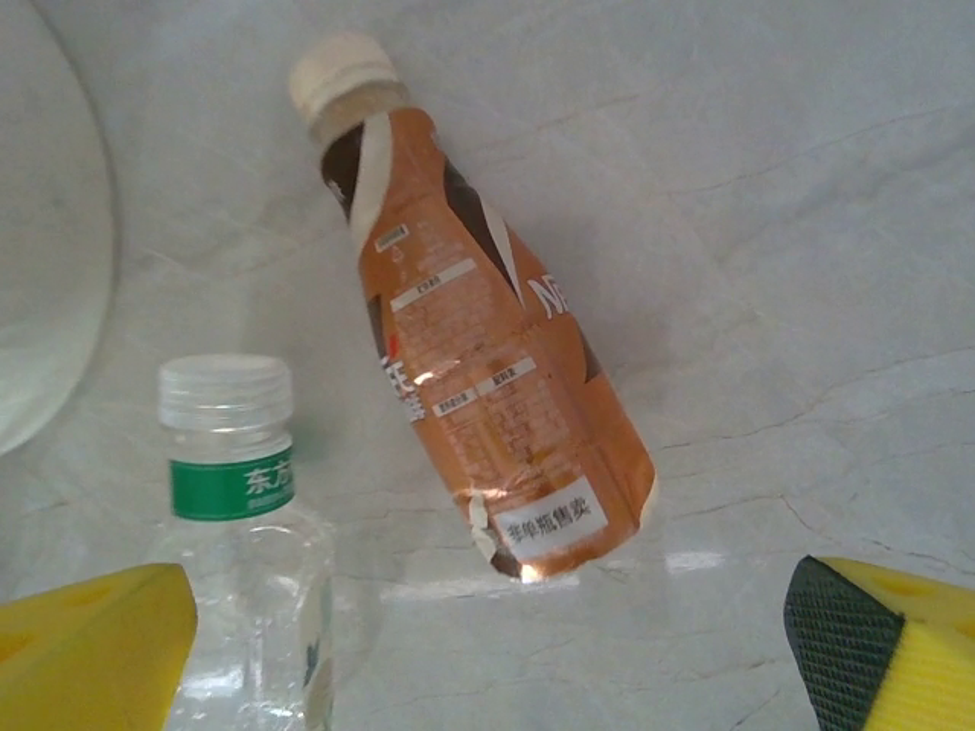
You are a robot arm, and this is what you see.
Imagine showing someone this image flipped left-to-right; which object would they see farther left, the bottle @ (529,437) or the white cap @ (346,61)?
the bottle

Suppose I flip the picture like a mirror. Where does the white cap @ (346,61) land relative to the bottle @ (529,437): left or right?
right

